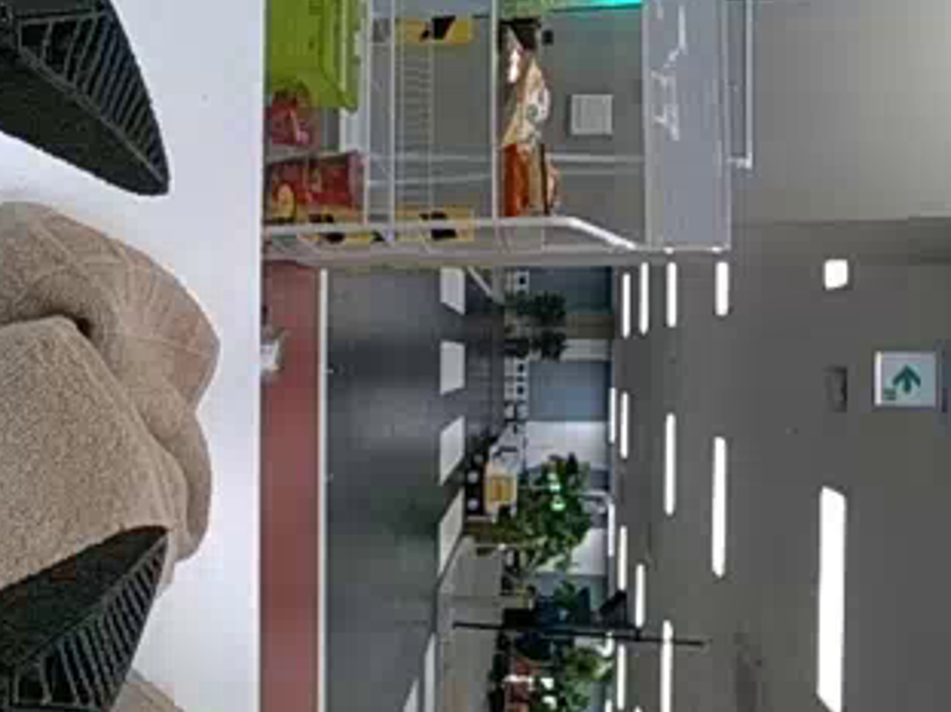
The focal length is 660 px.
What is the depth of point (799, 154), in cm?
195.2
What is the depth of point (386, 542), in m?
4.44
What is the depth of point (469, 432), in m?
8.89
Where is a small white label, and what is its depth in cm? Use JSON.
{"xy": [906, 386], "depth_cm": 275.2}
